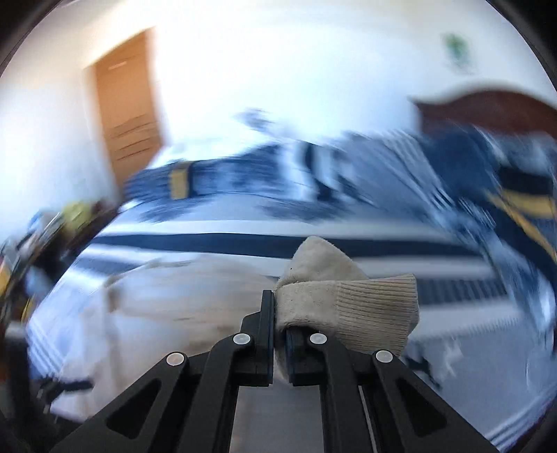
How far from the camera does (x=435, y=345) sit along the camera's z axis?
280mm

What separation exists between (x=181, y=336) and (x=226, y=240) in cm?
33.4

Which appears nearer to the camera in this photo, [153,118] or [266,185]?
[266,185]

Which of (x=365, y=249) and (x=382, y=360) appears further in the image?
(x=365, y=249)

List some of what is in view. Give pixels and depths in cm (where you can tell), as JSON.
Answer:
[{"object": "wooden door", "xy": [125, 118], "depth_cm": 159.9}, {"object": "dark wooden headboard", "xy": [487, 108]}, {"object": "sweater", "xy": [167, 296], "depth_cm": 45.3}]

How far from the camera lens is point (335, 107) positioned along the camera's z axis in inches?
58.49

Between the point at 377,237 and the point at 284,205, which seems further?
the point at 284,205

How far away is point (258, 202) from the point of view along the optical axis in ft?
2.73

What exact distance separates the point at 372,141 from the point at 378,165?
10.0cm

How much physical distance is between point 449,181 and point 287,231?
0.54m

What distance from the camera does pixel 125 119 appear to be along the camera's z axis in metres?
1.61

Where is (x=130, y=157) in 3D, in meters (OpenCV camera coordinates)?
(-1.627, -0.932, 1.867)

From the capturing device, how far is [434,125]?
3.740ft

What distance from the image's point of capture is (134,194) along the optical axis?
3.238 ft

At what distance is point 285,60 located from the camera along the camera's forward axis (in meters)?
1.29

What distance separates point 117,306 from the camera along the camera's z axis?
0.42 m

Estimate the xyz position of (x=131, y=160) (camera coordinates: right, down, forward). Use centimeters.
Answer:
(-161.5, -89.9, 189.1)

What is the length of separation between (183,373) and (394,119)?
2084mm
